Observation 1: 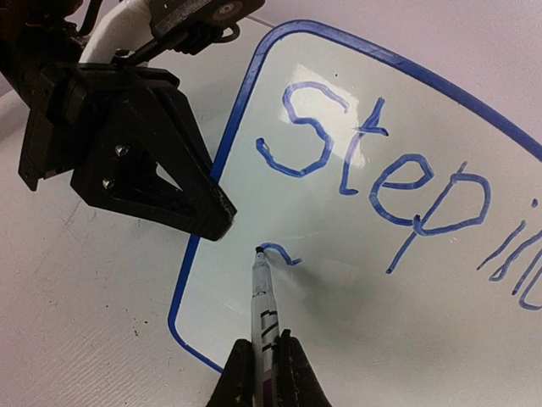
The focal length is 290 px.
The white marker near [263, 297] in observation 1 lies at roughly 10.7 cm from the camera.
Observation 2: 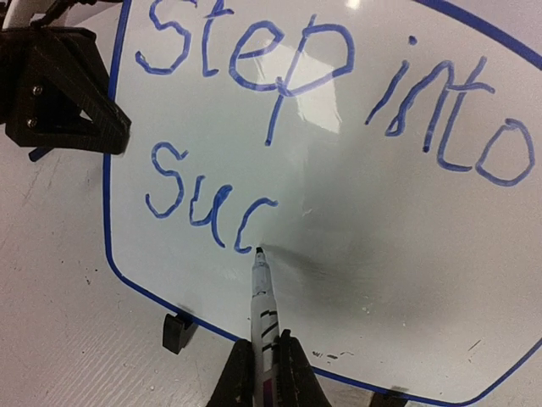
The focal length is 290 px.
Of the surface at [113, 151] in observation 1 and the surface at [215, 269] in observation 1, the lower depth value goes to the surface at [113, 151] in observation 1.
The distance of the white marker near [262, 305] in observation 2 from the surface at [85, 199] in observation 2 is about 23.0 cm.
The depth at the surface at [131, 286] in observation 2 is 19.0 cm.
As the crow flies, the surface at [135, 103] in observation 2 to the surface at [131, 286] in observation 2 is 12.7 cm.
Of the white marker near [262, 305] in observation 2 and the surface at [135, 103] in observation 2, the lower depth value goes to the white marker near [262, 305] in observation 2.
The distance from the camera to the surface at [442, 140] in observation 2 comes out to 9.8 cm.
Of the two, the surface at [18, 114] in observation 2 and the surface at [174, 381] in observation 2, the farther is the surface at [174, 381] in observation 2.
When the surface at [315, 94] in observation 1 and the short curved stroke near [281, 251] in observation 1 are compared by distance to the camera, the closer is the surface at [315, 94] in observation 1.
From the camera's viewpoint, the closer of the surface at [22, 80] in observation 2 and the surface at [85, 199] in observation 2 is the surface at [22, 80] in observation 2.
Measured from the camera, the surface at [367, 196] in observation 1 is 11.2 cm away.
